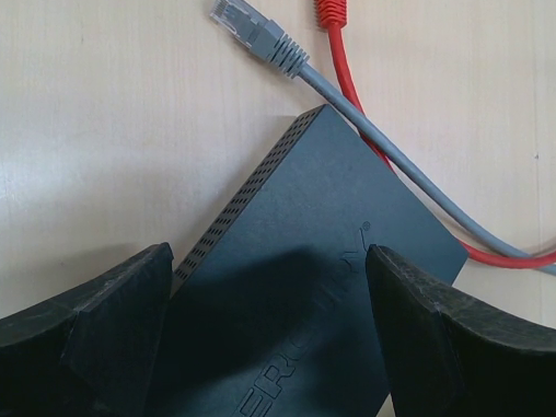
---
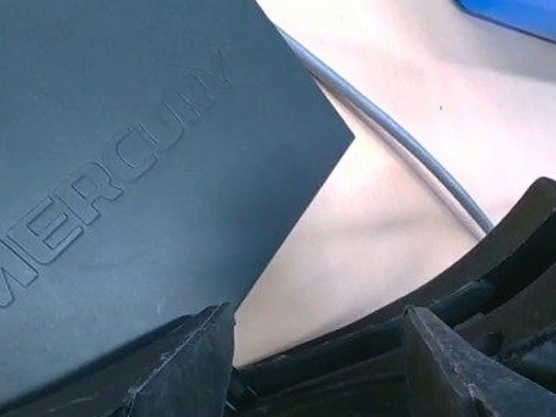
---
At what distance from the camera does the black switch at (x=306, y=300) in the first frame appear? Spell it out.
Sixteen centimetres
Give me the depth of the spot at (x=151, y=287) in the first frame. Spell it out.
Thirteen centimetres
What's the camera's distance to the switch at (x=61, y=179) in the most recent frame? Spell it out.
Thirteen centimetres
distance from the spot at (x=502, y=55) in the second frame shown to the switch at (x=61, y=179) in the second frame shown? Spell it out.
Thirty centimetres
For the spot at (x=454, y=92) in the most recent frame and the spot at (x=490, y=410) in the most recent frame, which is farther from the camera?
The spot at (x=454, y=92) in the most recent frame
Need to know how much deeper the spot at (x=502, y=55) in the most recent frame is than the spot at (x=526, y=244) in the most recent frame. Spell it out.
Nineteen centimetres
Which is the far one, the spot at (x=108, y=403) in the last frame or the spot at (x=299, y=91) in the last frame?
The spot at (x=299, y=91) in the last frame
